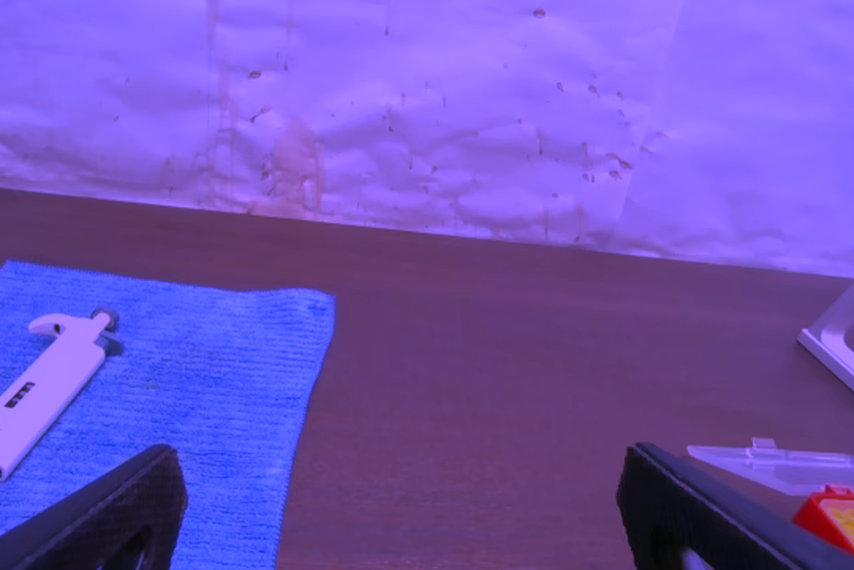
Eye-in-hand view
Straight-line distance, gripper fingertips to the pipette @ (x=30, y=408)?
29.3 cm
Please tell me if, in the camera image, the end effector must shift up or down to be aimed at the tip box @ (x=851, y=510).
down
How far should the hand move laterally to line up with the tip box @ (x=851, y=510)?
21.7 cm right
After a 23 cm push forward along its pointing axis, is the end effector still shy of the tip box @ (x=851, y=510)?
no
